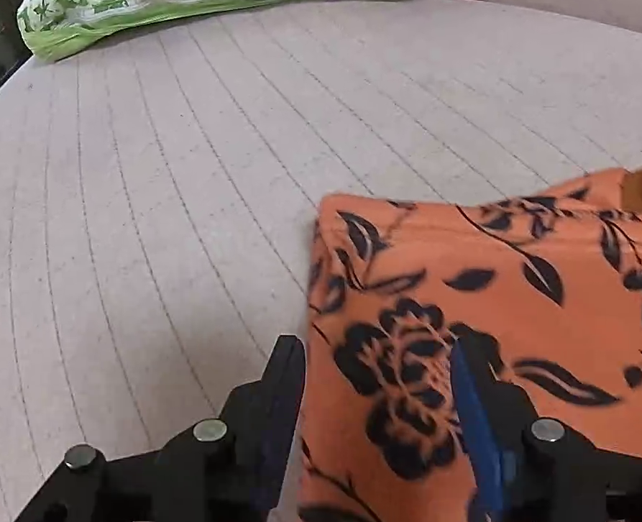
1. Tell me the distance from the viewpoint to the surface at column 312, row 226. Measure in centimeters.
Estimated at 24.6 cm.
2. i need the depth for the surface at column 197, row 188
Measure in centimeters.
27.8 cm, roughly.
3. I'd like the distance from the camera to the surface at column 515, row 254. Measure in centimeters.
About 19.8 cm from the camera.
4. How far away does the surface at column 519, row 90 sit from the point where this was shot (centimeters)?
Its depth is about 32.5 cm.
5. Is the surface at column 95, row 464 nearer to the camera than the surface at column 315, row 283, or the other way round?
Should be the surface at column 95, row 464.
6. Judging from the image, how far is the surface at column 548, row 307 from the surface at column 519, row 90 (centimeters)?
approx 22.9 cm
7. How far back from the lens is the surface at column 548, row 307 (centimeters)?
I'd estimate 18.0 cm.
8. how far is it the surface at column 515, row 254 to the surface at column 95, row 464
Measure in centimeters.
Roughly 19.3 cm.
